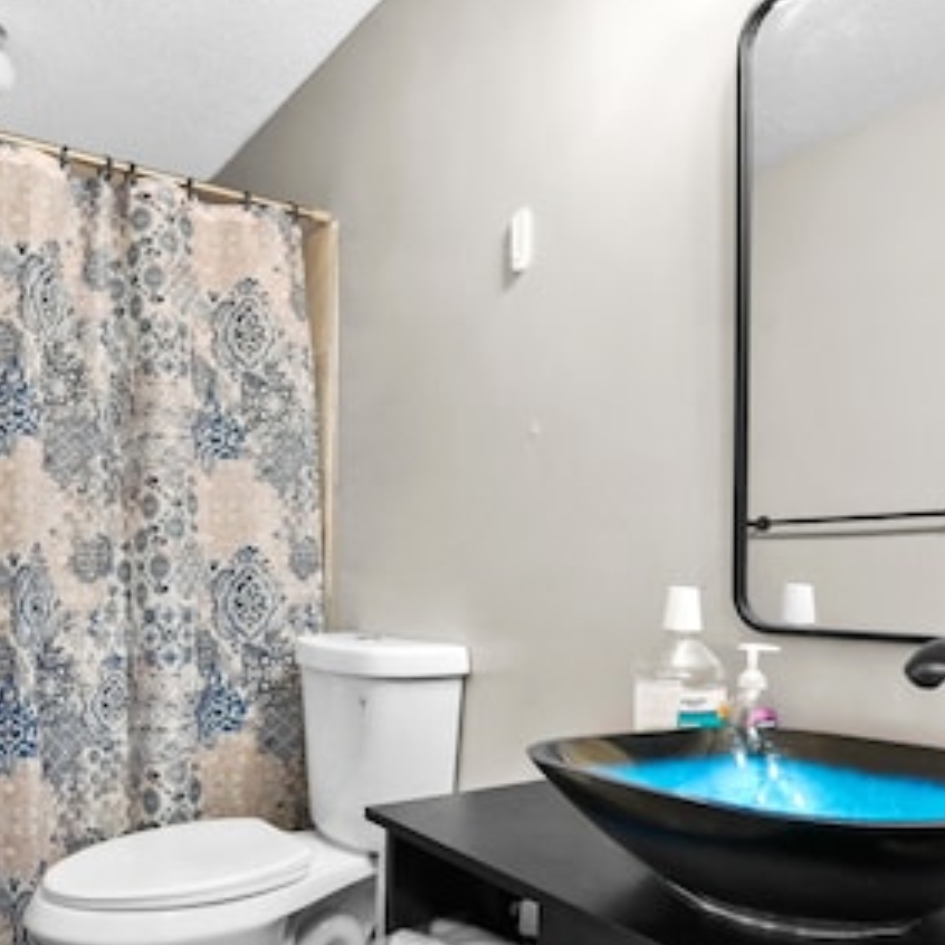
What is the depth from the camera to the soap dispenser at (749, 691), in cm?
110.8
